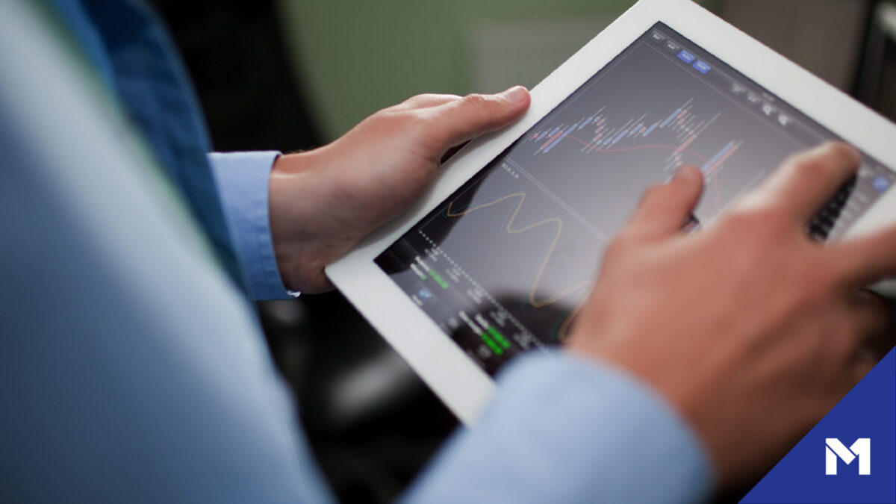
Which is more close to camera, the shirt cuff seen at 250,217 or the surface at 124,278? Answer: The surface at 124,278.
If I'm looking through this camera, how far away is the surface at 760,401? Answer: Approximately 30.9 centimeters.
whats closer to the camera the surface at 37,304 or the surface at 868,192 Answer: The surface at 37,304.
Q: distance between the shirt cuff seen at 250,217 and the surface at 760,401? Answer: Approximately 24.3 centimeters.
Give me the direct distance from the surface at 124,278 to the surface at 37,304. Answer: Approximately 2.3 centimeters.
